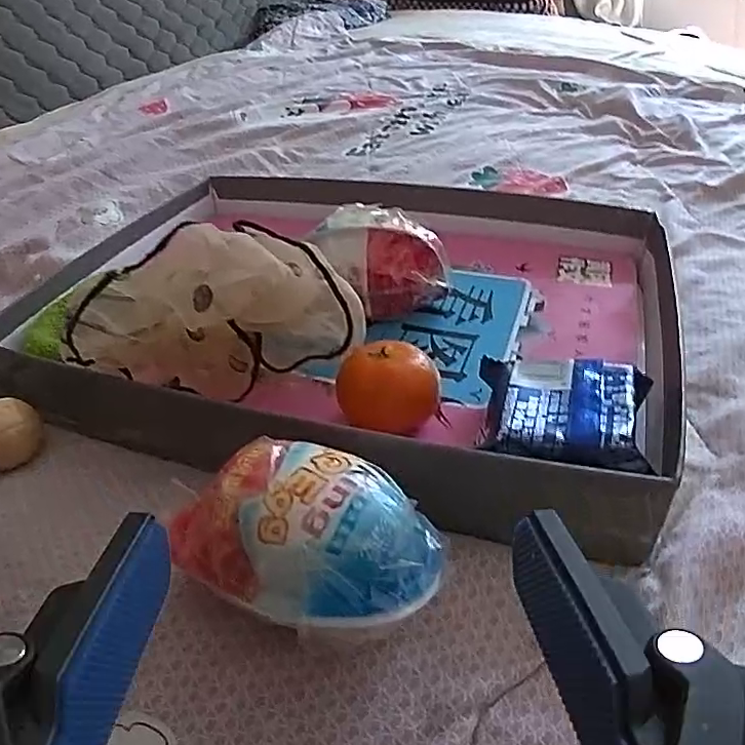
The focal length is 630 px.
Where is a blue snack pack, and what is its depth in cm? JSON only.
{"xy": [569, 416], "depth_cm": 19.3}
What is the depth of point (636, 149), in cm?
52.1
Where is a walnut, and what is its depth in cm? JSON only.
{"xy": [4, 433], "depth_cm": 22.5}
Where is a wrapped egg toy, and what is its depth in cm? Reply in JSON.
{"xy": [389, 262], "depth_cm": 27.6}
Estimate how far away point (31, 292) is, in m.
0.305
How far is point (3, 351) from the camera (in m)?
0.255
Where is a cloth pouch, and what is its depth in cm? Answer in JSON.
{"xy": [209, 308], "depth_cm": 20.9}
